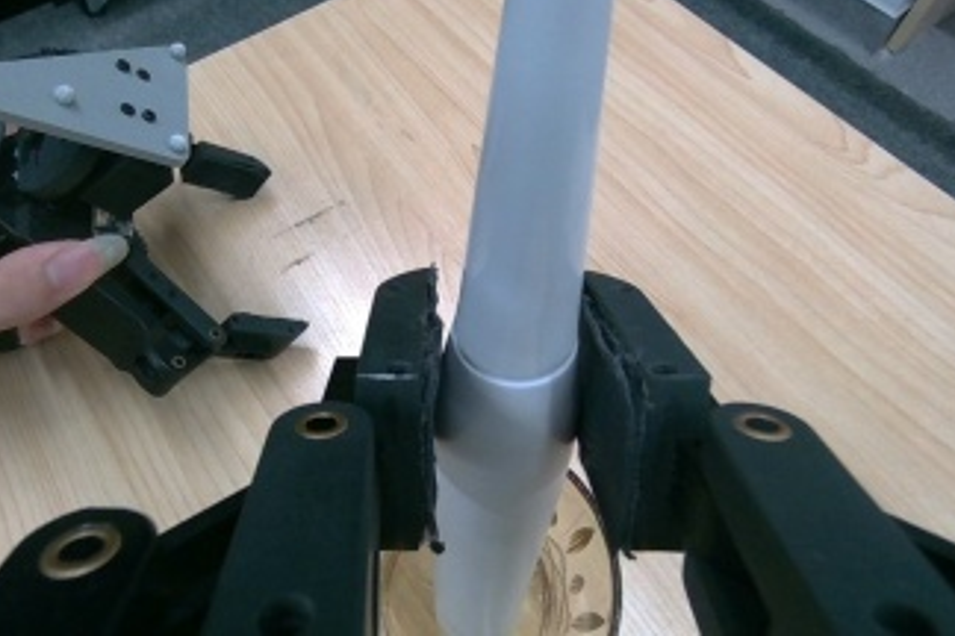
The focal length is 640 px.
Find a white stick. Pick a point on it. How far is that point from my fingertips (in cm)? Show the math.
Where the fingertips would meet: at (497, 319), depth ≈ 11.2 cm
White stick: at (505, 401), depth ≈ 8.7 cm
Forward = object depth - fingertip depth = 8.7 - 11.2 = -2.5 cm
Right of the fingertips ≈ -0.1 cm
Down from the fingertips ≈ 1.0 cm
Straight-line distance = sqrt(forward^2 + right^2 + down^2) = sqrt((-2.5)^2 + (-0.1)^2 + 1.0^2) = 2.7 cm
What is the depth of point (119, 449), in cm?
28.0
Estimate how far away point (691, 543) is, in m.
0.07
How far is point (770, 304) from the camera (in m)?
0.31
